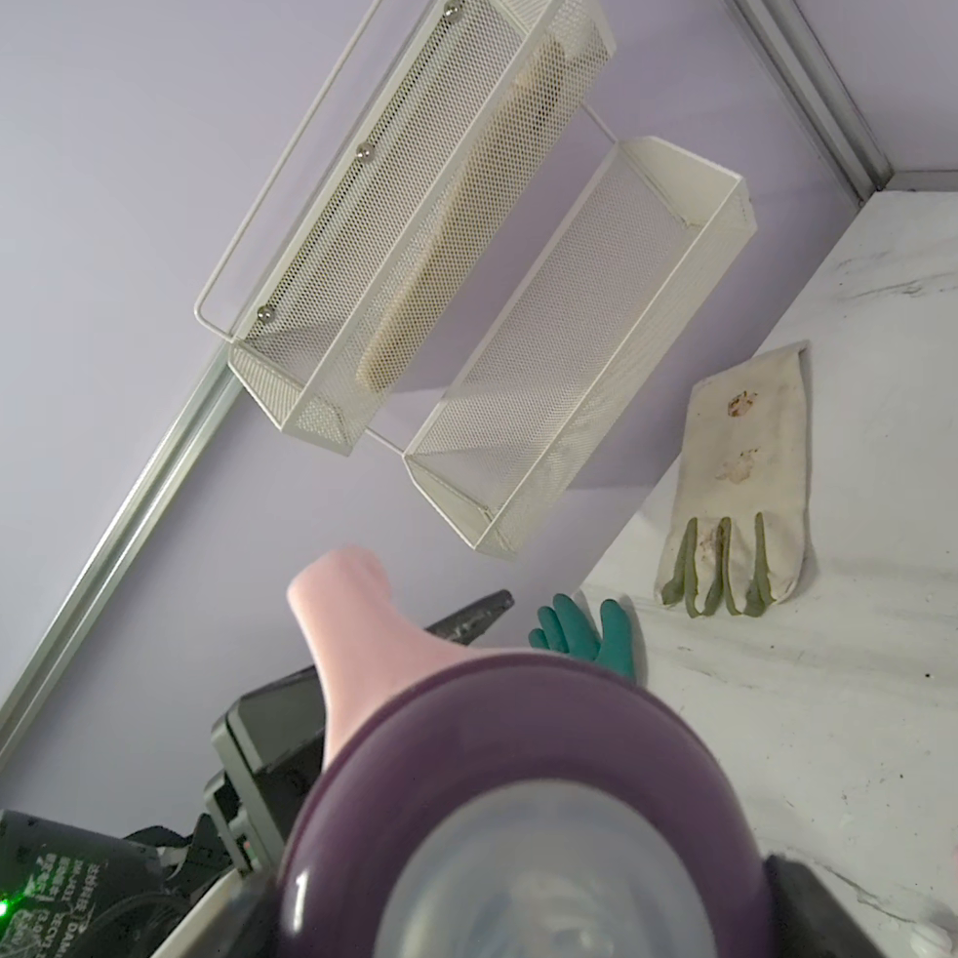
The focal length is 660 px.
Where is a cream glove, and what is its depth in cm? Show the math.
Location: (736, 537)
Opposite edges: (723, 602), (769, 353)
Size in the image = √((769 - 723)² + (602 - 353)²) = 253 px
Real size ≈ 23.5 cm
Distance from the camera = focal length × real size / size in the image = 660 × 23.5 / 253 = 61.3 cm
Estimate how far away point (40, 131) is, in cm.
46.3
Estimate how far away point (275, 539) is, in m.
0.623
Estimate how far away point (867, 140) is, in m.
0.633
